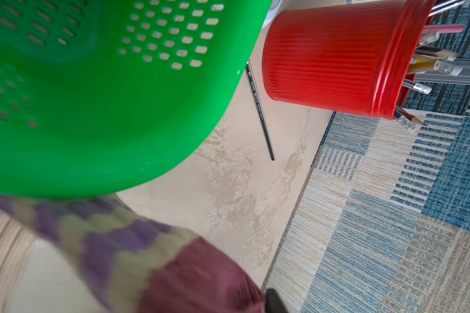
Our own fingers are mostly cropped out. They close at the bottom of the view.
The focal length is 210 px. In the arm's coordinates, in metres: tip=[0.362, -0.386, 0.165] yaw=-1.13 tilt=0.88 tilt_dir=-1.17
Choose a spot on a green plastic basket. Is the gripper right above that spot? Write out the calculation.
Green plastic basket: pixel (77, 53)
Spot straight below the gripper: (106, 192)
Offset right in the image ≈ 0.005 m (measured in the arm's xy plane; from this camera angle, the point appears left of the landing spot)
Offset up in the image ≈ 0.094 m
Image right, in the arm's axes = (cos(yaw), sin(yaw)) = (cos(-1.13), sin(-1.13)) = (0.427, -0.904)
Image up, in the arm's axes = (-sin(yaw), cos(yaw)) = (0.904, 0.427)
Move = offset right * image right + offset up * image up = 0.005 * (0.427, -0.904) + 0.094 * (0.904, 0.427) = (0.087, 0.036) m
New position = tip + move = (0.362, -0.386) + (0.087, 0.036) = (0.449, -0.350) m
Distance to move = sqrt(0.087^2 + 0.036^2) = 0.094 m
Lined up (within 0.02 m)? 0.094 >= 0.02, so no
